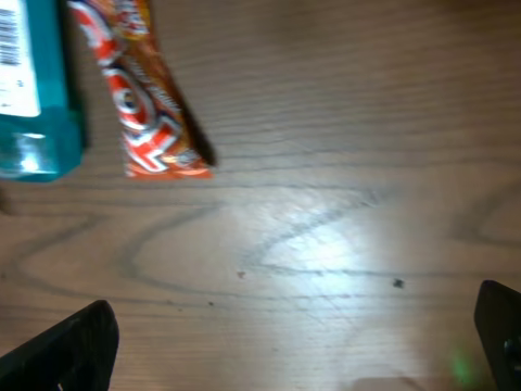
To get the blue mouthwash bottle at column 10, row 115 over to the snack bag at column 164, row 158, would it have to go right or left in the image?
Answer: right
In the photo, which way is away from the blue mouthwash bottle at column 10, row 115 for the gripper, vertically speaking?
Answer: down
Would the gripper fingertips overshoot the snack bag at column 164, row 158 given a forward move of 0.2 m? Reply YES or NO.
Answer: YES
gripper goes 0.076 m forward, fingertips short of the blue mouthwash bottle at column 10, row 115? Reply YES or NO.
Answer: YES
